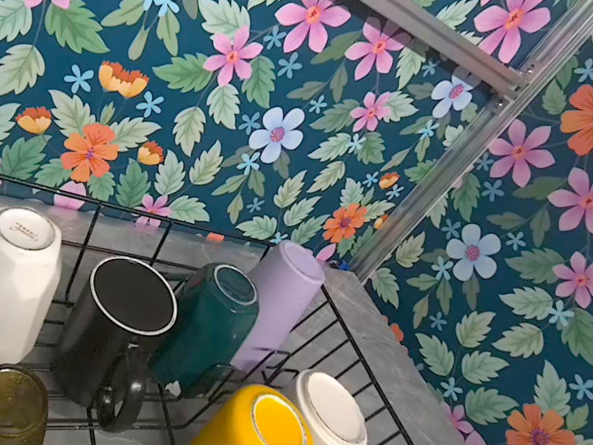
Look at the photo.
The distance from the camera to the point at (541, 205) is 0.863m.
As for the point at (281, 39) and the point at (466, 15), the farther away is the point at (466, 15).
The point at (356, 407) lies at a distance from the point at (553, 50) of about 0.625m.
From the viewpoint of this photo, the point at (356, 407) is 0.520m away.
